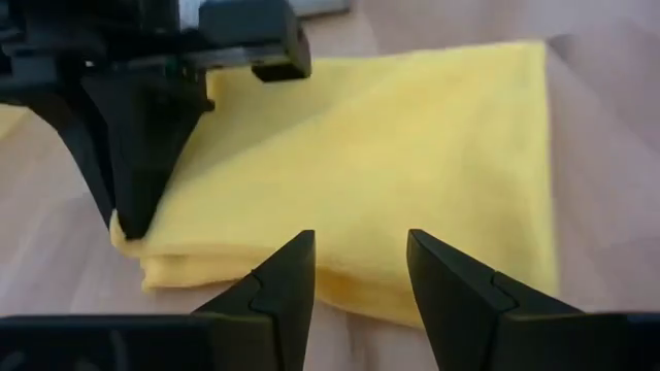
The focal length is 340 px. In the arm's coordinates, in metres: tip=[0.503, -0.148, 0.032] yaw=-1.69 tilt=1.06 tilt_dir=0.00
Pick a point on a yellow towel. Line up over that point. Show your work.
Yellow towel: at (393, 145)
Where the gripper would land: (371, 272)
Offset right in the image ≈ 0.016 m
Offset up in the image ≈ 0.063 m
Image right, in the arm's axes = (cos(yaw), sin(yaw)) = (cos(-1.69), sin(-1.69)) = (-0.119, -0.993)
Image up, in the arm's axes = (-sin(yaw), cos(yaw)) = (0.993, -0.119)
Move = offset right · image right + offset up · image up = 0.016 · (-0.119, -0.993) + 0.063 · (0.993, -0.119) = (0.061, -0.023) m
Goal = tip + move = (0.503, -0.148) + (0.061, -0.023) = (0.564, -0.171) m
Distance to move = √(0.061² + (-0.023)²) = 0.065 m
Lined up before the move (within 0.02 m)? 0.065 ≥ 0.02, so no
